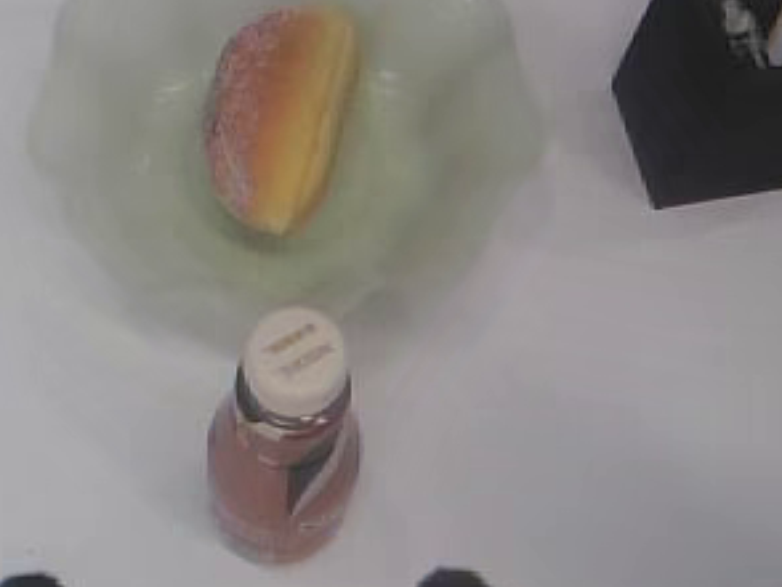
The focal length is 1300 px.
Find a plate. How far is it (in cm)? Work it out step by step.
Pixel: (442, 120)
Opposite edges: (57, 190), (514, 46)
Size in the image = sqrt((514 - 57)**2 + (190 - 46)**2) = 479 px
Real size ~ 21.2 cm
Distance from the camera = focal length * real size / size in the image = 1300 * 21.2 / 479 = 57.5 cm
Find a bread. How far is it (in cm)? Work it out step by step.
Pixel: (288, 67)
Opposite edges: (247, 225), (300, 8)
Size in the image = sqrt((300 - 247)**2 + (225 - 8)**2) = 223 px
Real size ~ 10.3 cm
Distance from the camera = focal length * real size / size in the image = 1300 * 10.3 / 223 = 60.0 cm
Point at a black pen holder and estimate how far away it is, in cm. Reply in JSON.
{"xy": [722, 126], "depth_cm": 53.5}
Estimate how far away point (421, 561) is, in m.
0.535
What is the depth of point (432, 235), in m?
0.566
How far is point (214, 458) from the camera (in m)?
0.477
